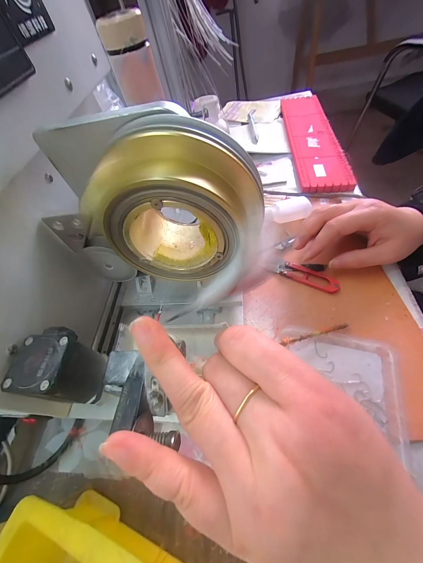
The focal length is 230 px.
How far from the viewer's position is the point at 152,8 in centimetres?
20.6

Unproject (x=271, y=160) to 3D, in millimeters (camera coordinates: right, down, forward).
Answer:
(115, -233, 451)

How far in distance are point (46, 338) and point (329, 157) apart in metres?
0.478

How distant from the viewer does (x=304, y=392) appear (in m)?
0.096

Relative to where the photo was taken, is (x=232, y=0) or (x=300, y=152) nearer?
(x=300, y=152)

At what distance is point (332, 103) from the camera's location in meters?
1.559

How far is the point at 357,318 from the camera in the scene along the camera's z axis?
25.2cm

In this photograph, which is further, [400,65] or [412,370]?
[400,65]

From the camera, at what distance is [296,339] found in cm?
23.4

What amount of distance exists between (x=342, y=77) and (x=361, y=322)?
1814mm

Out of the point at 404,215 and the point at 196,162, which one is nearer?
the point at 196,162

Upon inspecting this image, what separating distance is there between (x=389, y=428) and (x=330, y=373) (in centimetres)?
5.7

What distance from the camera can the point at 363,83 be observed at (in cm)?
147.1

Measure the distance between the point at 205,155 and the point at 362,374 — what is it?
23.4 cm

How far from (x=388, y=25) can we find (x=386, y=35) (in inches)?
2.94

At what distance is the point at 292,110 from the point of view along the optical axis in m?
0.521

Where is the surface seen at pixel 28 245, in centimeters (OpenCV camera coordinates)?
(-16.6, -3.3, 21.2)

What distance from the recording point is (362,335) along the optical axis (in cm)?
24.1

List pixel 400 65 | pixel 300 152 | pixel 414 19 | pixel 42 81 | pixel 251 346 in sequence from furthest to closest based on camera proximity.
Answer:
pixel 400 65 → pixel 414 19 → pixel 300 152 → pixel 42 81 → pixel 251 346

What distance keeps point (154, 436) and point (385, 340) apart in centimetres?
23.6

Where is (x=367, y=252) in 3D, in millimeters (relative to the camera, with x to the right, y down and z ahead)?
(171, -31, 257)

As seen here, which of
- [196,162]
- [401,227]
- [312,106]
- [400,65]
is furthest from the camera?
[400,65]

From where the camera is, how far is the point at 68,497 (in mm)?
212
